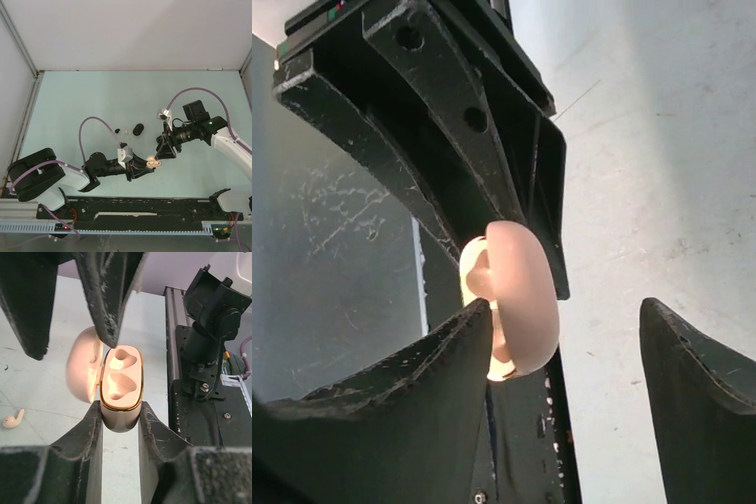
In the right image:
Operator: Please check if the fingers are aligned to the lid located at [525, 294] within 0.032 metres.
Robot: yep
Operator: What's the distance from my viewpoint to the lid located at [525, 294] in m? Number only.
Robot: 0.152
